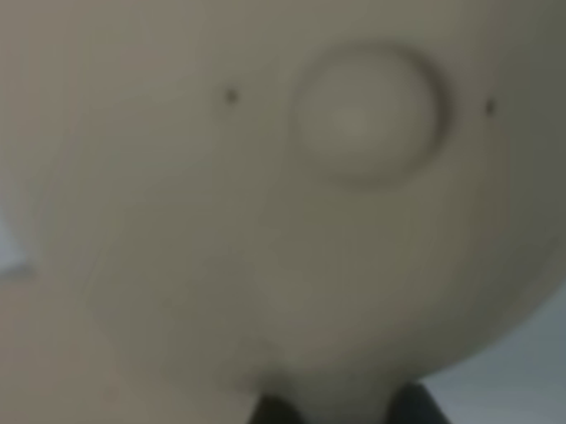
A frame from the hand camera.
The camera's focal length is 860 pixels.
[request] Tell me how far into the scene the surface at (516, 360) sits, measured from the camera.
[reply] About 21.5 centimeters
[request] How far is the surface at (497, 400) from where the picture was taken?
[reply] About 21.9 centimeters
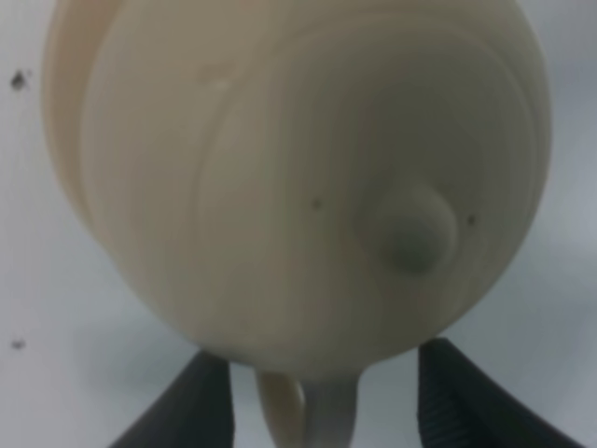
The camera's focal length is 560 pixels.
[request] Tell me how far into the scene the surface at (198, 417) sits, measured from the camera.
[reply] About 8.7 centimeters
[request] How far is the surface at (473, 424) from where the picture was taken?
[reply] About 8.5 centimeters
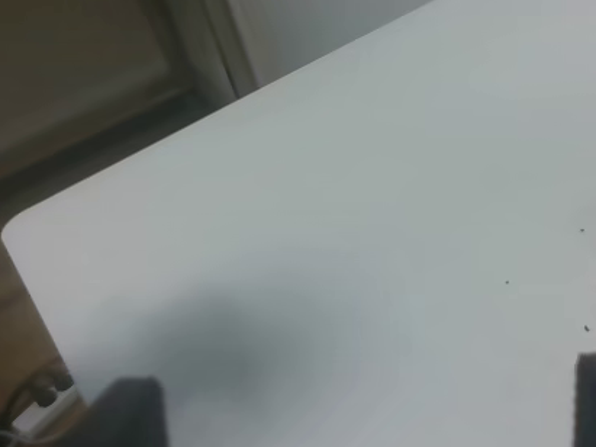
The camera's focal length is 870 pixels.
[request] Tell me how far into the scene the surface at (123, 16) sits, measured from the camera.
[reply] About 230.4 centimeters
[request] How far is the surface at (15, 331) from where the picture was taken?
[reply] About 216.0 centimeters
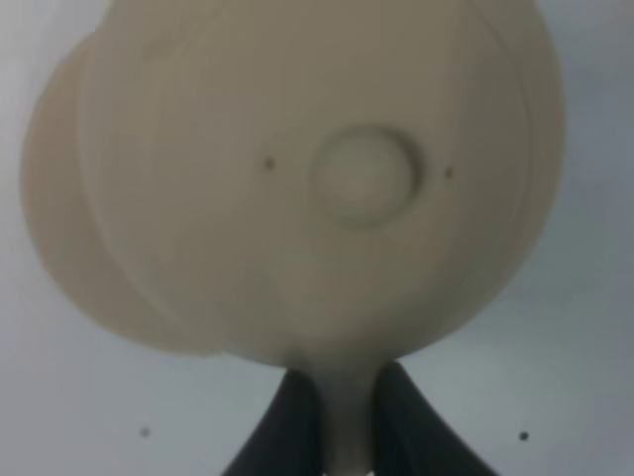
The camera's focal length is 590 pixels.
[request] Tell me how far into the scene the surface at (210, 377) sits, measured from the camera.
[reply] About 22.0 centimeters
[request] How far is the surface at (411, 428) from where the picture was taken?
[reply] About 9.0 centimeters
